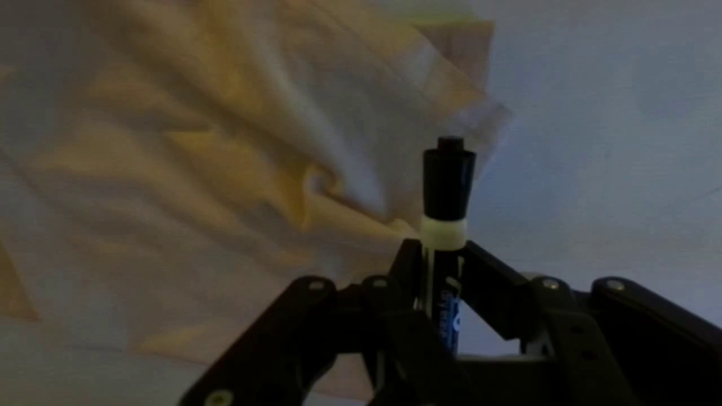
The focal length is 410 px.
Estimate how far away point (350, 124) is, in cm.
21.7
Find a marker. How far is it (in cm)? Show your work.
Pixel: (449, 185)
Edge pixels: (421, 242), (464, 246)
Span in the image = sqrt((464 - 421)**2 + (246 - 242)**2) = 43 px
Real span ~ 1.6 cm
Distance = focal length * real span / span in the image = 410 * 1.6 / 43 = 15.3 cm
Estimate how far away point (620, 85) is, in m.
0.21
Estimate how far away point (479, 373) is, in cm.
8.8
